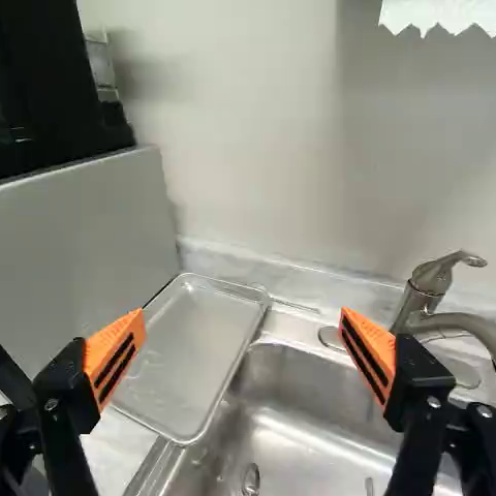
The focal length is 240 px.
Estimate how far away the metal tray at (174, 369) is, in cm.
46.4
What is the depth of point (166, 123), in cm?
48.7
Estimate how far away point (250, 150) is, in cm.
45.4
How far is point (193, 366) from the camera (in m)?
0.418
